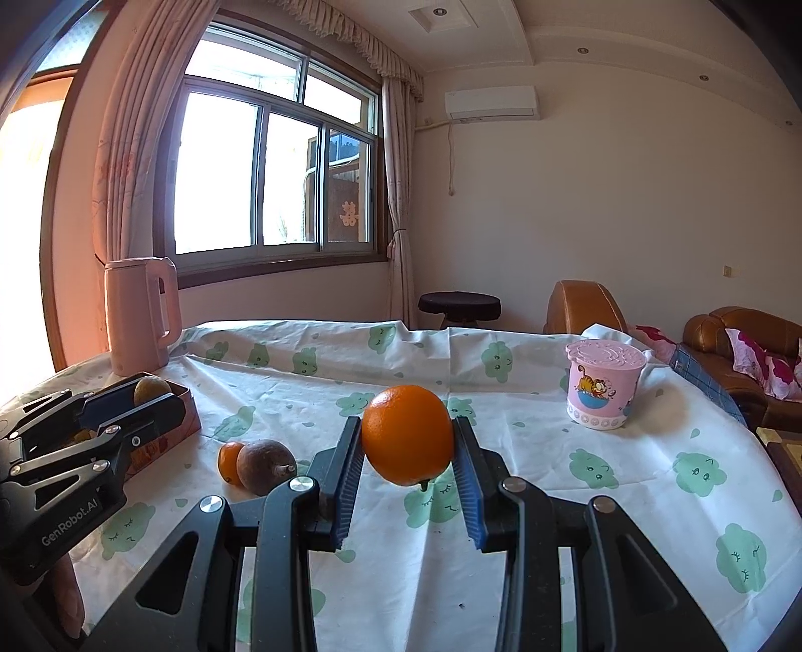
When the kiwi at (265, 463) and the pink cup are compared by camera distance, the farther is the pink cup.
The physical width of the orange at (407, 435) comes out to 3.2 cm.
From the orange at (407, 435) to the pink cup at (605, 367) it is 27.1 cm.
